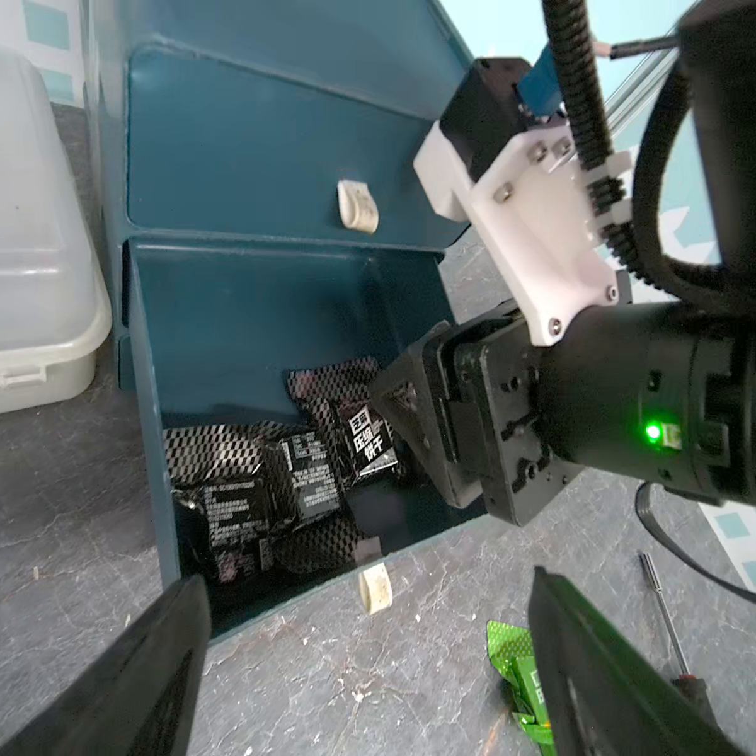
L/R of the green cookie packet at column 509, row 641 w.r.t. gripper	right
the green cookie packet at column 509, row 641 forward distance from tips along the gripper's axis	146 millimeters
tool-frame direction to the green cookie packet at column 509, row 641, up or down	down
